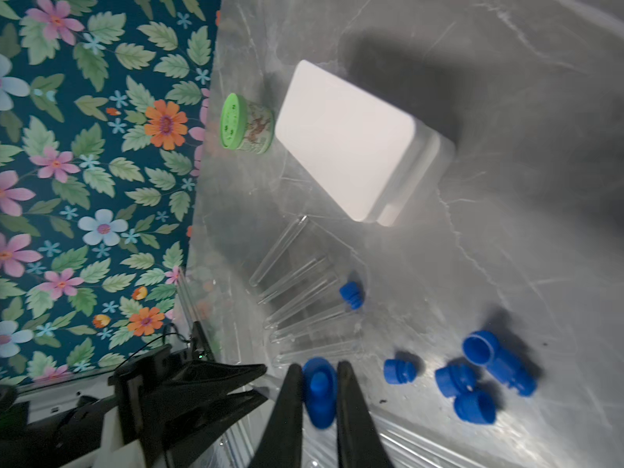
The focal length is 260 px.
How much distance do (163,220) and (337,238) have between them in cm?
60.5

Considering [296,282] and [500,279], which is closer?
[500,279]

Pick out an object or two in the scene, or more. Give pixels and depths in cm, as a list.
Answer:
- blue stopper [318,391]: 8.5 cm

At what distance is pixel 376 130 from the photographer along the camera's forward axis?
0.158 meters

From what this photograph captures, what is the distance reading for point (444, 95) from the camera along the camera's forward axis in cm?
17.9

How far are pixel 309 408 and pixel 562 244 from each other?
142 millimetres

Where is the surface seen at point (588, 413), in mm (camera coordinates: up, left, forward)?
(-78, -128, 124)

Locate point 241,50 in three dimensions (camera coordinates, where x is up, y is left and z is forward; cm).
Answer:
(30.3, 12.3, 45.7)

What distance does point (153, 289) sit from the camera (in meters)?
0.749

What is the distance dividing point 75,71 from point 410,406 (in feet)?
2.441

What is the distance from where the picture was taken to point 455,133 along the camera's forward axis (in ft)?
0.567

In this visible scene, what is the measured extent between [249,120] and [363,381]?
30.2 cm

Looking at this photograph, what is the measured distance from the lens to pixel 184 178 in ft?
2.231

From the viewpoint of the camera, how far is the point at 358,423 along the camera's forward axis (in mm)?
69

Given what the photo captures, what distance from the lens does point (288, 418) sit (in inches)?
2.87

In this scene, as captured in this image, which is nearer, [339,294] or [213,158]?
[339,294]

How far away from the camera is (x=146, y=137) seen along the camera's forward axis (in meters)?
0.607
